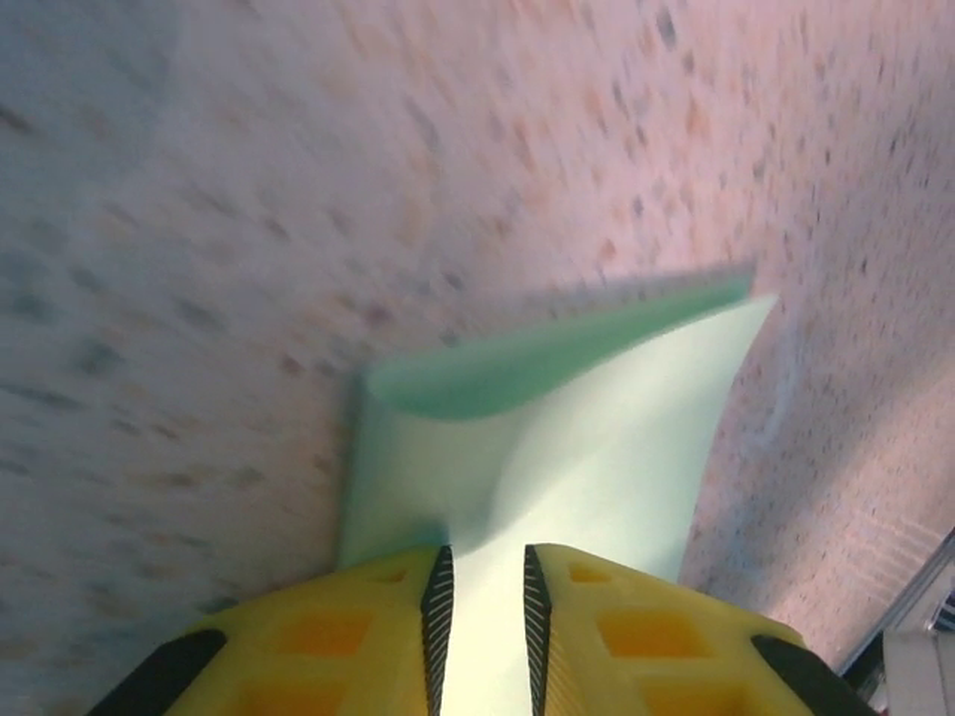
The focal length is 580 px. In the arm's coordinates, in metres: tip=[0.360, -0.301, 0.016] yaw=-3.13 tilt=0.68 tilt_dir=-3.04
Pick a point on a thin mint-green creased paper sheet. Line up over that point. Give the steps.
Thin mint-green creased paper sheet: at (561, 431)
Where the gripper would land: (466, 553)
Gap right in the picture ≈ 0.020 m
Gap up in the picture ≈ 0.017 m
Picture right, in the arm's axes = (cos(yaw), sin(yaw)) = (cos(-3.13), sin(-3.13)) = (-1.000, -0.012)
Picture up, in the arm's axes = (-sin(yaw), cos(yaw)) = (0.012, -1.000)
Move = gap right × picture right + gap up × picture up = 0.020 × (-1.000, -0.012) + 0.017 × (0.012, -1.000) = (-0.020, -0.017) m
New position = tip + move = (0.360, -0.301) + (-0.020, -0.017) = (0.340, -0.318) m
Distance to move = √((-0.020)² + (-0.017)²) = 0.026 m
Lined up before moving (within 0.02 m)? 0.026 ≥ 0.02, so no
